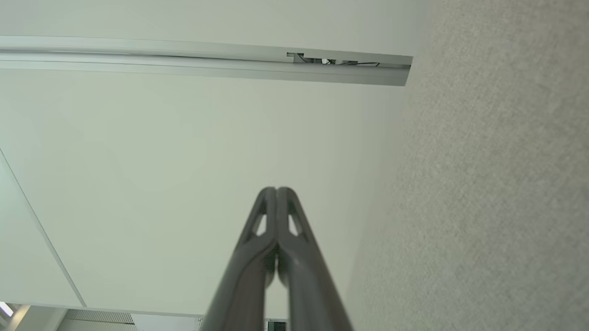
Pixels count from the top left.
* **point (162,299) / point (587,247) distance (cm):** 127
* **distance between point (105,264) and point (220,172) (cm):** 61
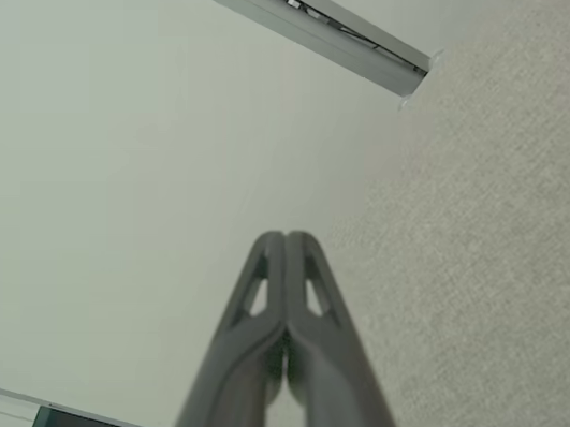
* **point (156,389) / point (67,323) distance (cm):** 26
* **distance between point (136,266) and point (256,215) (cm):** 24
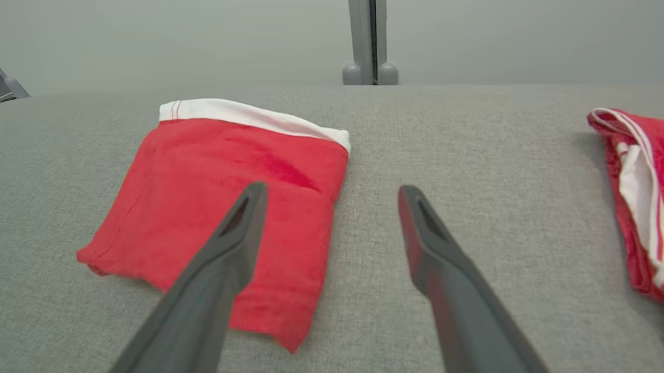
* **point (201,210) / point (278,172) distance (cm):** 6
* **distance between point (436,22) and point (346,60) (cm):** 18
